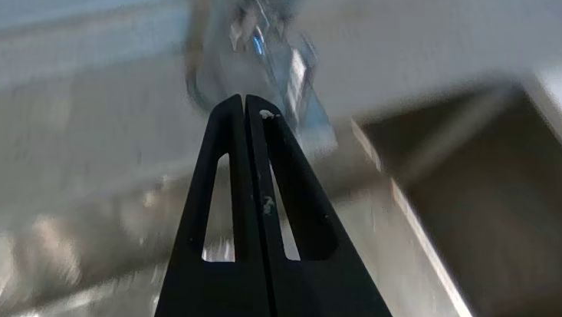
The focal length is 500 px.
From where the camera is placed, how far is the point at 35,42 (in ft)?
1.11

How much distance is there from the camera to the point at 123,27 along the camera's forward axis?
1.210 feet

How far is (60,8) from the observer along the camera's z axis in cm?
33.0

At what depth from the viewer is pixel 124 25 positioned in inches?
14.54

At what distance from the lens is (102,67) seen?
0.37 meters

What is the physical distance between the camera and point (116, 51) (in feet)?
1.23

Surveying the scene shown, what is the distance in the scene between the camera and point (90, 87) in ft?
1.19

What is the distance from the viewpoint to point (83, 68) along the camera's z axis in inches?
14.37
